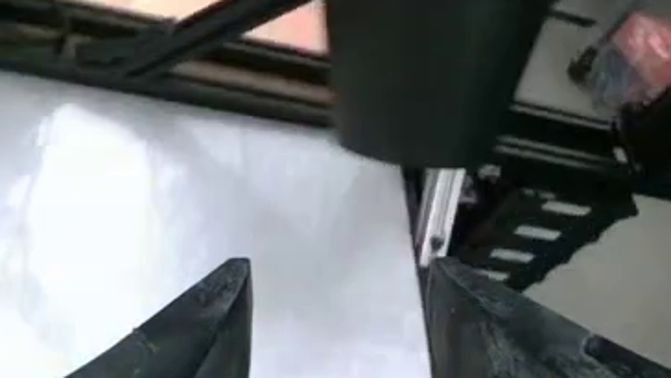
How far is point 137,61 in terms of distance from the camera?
1.388ft

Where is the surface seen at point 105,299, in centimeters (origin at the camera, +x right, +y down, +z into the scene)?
(-13.2, 6.3, 33.2)

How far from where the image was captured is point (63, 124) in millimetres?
394

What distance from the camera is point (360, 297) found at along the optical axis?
391mm

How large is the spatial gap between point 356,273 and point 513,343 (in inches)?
12.94

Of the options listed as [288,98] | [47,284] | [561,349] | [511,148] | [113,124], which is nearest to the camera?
[561,349]

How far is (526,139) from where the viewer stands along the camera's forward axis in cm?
54.2

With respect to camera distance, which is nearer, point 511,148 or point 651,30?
point 511,148

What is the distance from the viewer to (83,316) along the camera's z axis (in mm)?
323

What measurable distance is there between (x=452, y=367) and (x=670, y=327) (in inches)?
58.72

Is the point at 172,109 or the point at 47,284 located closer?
the point at 47,284

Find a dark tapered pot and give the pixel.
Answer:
(441, 35)

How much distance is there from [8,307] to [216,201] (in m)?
0.143

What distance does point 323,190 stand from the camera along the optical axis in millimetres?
436

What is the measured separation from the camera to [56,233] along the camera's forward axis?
34.6 cm

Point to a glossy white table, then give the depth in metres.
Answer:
[8, 236], 0.335 metres

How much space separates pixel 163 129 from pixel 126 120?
0.087 feet

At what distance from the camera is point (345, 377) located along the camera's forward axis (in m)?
0.355

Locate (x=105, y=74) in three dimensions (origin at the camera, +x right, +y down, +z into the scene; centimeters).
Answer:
(-16.6, -8.2, 41.7)
